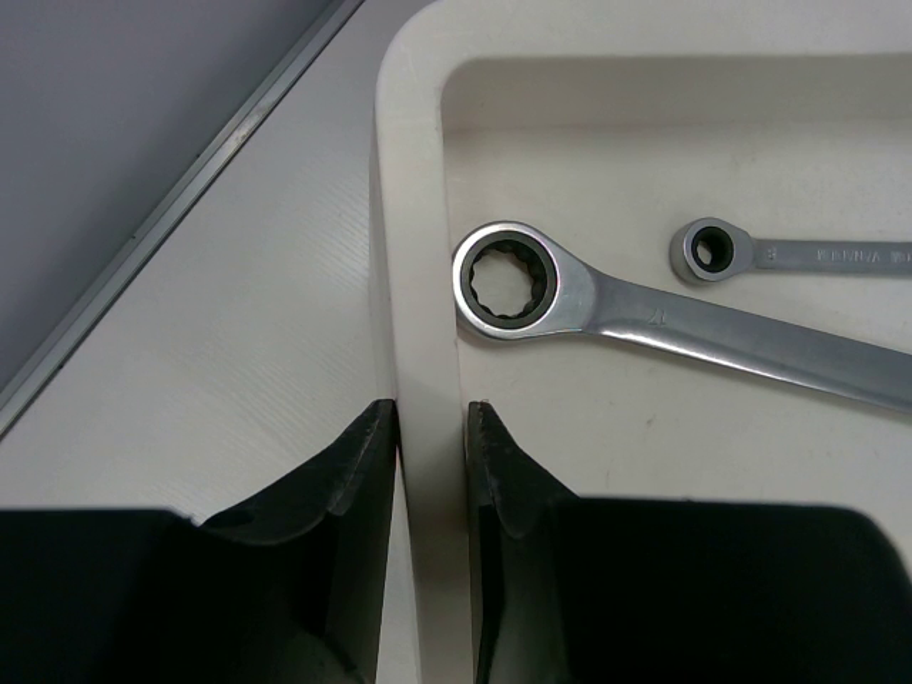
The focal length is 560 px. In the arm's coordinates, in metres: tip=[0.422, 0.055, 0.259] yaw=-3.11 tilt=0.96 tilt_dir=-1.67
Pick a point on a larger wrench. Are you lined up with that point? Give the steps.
Larger wrench: at (574, 298)
Spot straight below the gripper: (429, 414)
Offset right in the image ~ 0.038 m
Offset up in the image ~ 0.032 m
Image right, in the arm's axes = (cos(yaw), sin(yaw)) = (cos(-3.11), sin(-3.11)) = (-1.000, -0.032)
Image up, in the arm's axes = (-sin(yaw), cos(yaw)) = (0.032, -1.000)
Move = offset right * image right + offset up * image up = 0.038 * (-1.000, -0.032) + 0.032 * (0.032, -1.000) = (-0.037, -0.033) m
Target = tip + move = (0.422, 0.055) + (-0.037, -0.033) = (0.385, 0.022) m
Distance to move = sqrt((-0.037)**2 + (-0.033)**2) = 0.050 m
Lined up (within 0.02 m)? 0.050 >= 0.02, so no
